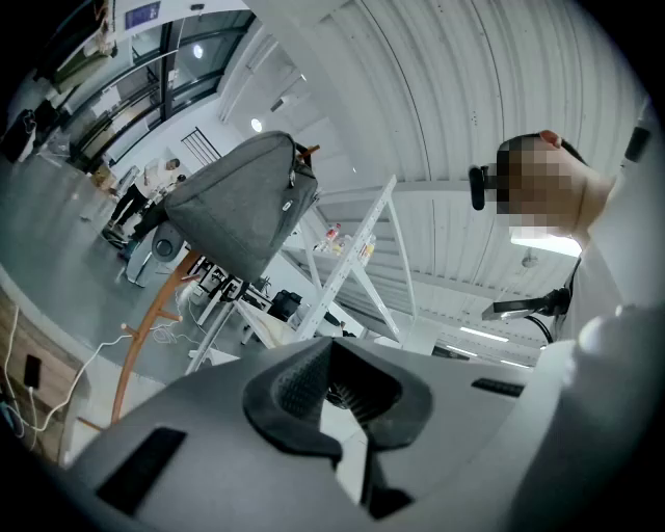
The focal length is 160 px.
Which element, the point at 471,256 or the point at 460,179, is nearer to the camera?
the point at 460,179

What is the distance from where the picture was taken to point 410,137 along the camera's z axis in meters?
1.15

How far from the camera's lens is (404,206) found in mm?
1901

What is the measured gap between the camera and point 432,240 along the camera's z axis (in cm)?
210.5

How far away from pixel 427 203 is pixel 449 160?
0.60 metres

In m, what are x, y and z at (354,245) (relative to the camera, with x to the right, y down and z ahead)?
(0.085, -0.072, 0.586)

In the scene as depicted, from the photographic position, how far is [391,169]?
5.132 feet

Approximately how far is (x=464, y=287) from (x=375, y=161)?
2.74 meters

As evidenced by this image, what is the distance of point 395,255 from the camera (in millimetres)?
1141

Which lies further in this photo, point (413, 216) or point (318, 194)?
point (413, 216)

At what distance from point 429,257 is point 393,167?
165.5 cm

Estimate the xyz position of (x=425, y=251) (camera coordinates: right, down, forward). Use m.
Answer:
(1.565, -0.213, 2.411)

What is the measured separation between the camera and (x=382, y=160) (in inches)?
59.61

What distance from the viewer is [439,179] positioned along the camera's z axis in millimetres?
1337

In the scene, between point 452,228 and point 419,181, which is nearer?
point 419,181

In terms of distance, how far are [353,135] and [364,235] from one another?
1.40 metres

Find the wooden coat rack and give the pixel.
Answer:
(135, 335)

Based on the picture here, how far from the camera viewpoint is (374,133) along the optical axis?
1.27 metres
